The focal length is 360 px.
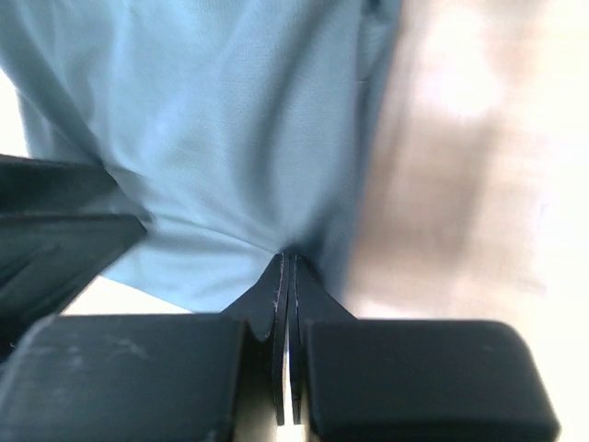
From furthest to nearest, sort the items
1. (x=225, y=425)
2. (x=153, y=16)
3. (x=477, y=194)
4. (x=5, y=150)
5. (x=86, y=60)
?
(x=5, y=150), (x=86, y=60), (x=153, y=16), (x=477, y=194), (x=225, y=425)

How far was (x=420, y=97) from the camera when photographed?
112mm

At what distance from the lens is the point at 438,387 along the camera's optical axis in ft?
0.10

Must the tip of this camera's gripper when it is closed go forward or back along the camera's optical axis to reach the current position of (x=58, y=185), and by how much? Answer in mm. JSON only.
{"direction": "forward", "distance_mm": 31}

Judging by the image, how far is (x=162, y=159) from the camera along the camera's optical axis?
0.509 feet

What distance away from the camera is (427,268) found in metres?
0.13

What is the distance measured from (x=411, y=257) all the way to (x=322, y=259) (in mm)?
33

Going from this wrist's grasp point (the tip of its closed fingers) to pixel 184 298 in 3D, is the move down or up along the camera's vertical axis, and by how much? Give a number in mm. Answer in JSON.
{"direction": "down", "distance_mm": 23}

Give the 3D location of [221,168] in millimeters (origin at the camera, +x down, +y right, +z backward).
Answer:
(-20, -29, -141)

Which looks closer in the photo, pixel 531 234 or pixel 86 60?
pixel 531 234

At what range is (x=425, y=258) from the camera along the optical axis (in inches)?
5.08

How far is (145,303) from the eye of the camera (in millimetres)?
222

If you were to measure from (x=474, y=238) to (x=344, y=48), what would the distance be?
0.07m

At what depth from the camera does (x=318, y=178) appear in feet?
0.42

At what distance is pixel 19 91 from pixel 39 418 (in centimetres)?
21.8

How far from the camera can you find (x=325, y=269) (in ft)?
0.47

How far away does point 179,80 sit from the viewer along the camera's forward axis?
5.61 inches

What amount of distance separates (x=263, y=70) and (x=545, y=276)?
11.1 cm

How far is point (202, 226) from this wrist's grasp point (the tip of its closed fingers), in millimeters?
46

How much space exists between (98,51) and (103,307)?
0.17m

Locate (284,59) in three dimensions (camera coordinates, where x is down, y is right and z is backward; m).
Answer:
(-0.051, -0.004, -0.115)

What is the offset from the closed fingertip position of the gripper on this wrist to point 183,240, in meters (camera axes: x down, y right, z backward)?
(-0.008, -0.052, -0.025)

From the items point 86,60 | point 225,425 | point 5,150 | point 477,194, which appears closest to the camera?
point 225,425

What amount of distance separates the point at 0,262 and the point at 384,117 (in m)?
0.15

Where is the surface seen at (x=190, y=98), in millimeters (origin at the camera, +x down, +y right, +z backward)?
(-47, -41, -139)

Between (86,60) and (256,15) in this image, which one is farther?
(86,60)
